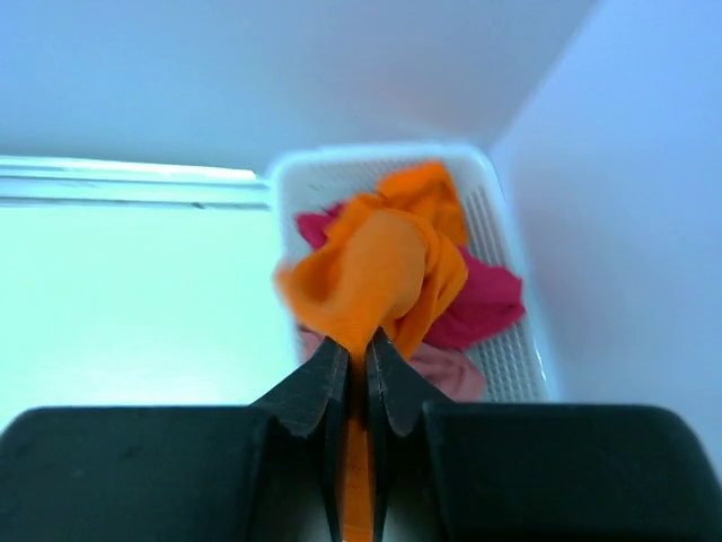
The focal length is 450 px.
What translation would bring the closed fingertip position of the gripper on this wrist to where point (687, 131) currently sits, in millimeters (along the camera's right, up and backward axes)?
(229, 116, -156)

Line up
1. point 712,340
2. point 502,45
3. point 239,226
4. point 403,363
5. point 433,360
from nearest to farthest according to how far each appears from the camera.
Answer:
point 403,363, point 712,340, point 502,45, point 433,360, point 239,226

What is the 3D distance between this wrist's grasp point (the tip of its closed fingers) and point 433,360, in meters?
0.342

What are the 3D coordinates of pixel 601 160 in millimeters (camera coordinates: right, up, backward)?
(214, 95, -386)

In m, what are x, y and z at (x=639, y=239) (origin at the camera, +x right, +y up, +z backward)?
(0.223, 0.023, -0.348)

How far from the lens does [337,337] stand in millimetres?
118

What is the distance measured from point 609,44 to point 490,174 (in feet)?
0.581

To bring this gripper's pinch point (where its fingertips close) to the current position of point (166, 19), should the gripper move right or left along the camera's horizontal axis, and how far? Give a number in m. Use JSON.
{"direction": "left", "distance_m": 0.152}

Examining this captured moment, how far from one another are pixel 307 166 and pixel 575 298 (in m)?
0.304

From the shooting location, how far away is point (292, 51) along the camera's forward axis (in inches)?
15.32

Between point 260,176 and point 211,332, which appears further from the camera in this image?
point 260,176

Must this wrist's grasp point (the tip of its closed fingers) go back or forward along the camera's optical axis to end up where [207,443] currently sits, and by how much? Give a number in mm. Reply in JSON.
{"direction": "back", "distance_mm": 113}

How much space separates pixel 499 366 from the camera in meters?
0.508

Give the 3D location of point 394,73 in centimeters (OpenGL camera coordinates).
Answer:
(3.6, 18.7, -42.5)

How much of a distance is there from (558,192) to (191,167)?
432 millimetres

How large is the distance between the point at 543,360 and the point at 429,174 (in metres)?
0.239

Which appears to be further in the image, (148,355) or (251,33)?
(148,355)

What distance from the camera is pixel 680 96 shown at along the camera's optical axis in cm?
31.0

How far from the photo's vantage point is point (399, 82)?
437 mm

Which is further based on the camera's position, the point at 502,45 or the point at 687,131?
the point at 502,45

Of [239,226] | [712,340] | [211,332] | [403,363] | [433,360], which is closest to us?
[403,363]

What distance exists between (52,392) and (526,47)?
59.0cm

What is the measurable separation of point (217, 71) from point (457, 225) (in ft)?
1.012

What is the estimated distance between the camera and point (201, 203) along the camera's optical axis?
0.564 metres

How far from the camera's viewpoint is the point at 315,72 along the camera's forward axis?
416 mm

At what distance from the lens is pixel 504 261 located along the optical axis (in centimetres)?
49.7

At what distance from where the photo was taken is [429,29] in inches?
14.86
